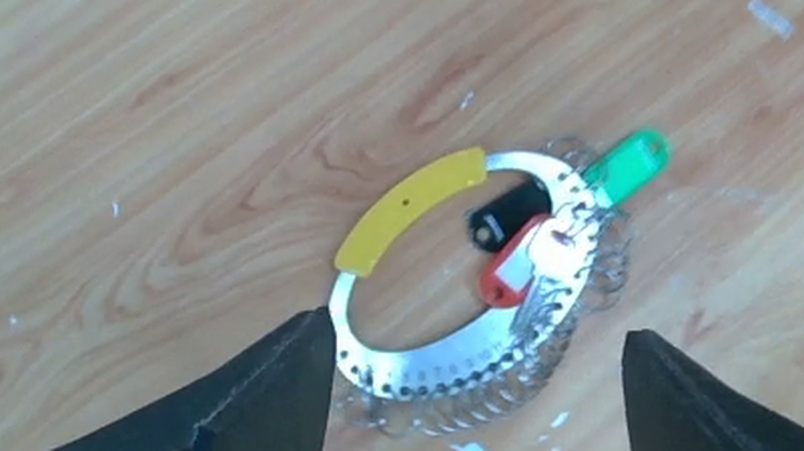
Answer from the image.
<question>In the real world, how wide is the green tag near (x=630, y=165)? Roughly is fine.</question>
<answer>1 inch</answer>
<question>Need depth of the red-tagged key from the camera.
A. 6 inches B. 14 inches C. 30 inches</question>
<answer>B</answer>
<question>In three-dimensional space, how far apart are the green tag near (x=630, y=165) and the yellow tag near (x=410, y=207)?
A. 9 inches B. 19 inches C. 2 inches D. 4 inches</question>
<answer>D</answer>
